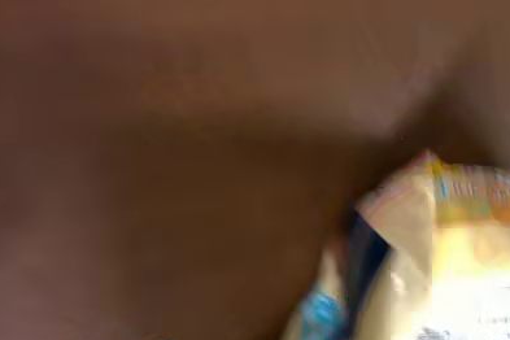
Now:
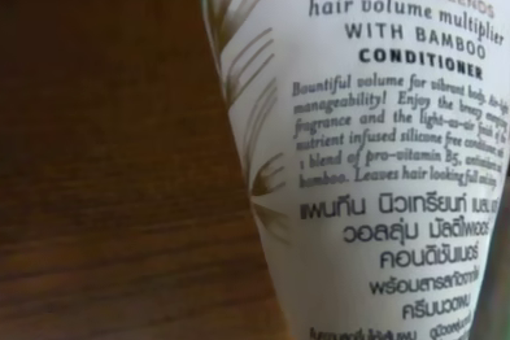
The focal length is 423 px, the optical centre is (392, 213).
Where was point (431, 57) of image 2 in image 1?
out of view
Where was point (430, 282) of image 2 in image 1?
moved
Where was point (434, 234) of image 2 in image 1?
moved
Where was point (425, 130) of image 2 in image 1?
moved
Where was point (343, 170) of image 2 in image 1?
out of view
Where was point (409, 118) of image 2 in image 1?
moved
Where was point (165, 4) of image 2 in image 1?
out of view
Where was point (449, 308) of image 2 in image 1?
moved
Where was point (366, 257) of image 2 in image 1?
moved
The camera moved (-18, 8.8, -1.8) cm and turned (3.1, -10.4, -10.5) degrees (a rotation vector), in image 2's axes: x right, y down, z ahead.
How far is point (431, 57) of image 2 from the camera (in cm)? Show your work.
Same point in image 1: out of view, so can't triangulate
Depth by eye ~ 5.8 cm
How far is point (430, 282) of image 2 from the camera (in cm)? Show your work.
Same point in image 1: it moved, so can't triangulate
Depth by eye ~ 5.9 cm
